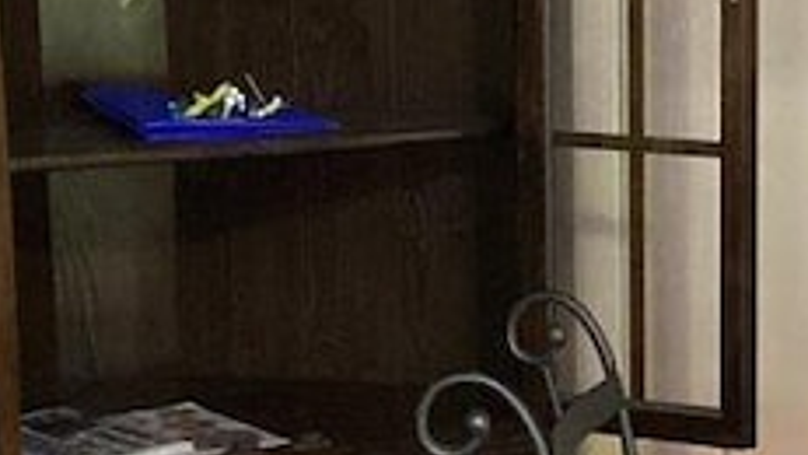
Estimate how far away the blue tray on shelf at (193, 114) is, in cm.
291.9
